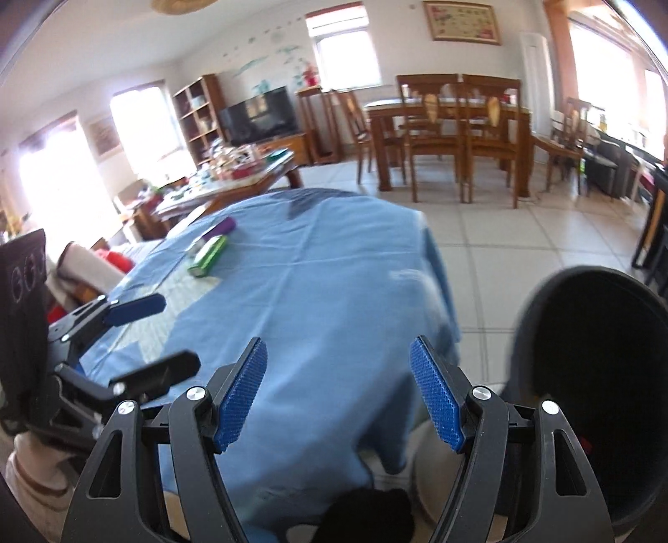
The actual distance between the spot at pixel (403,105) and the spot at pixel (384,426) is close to 1833 mm.
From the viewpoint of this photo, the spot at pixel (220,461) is 132 mm away.
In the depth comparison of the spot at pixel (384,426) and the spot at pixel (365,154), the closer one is the spot at pixel (384,426).
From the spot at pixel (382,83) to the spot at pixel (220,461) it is 3837 mm.
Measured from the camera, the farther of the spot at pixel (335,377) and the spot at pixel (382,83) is the spot at pixel (382,83).
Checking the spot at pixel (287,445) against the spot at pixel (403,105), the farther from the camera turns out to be the spot at pixel (403,105).
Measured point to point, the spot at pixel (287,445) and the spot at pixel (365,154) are 3048 mm apart.
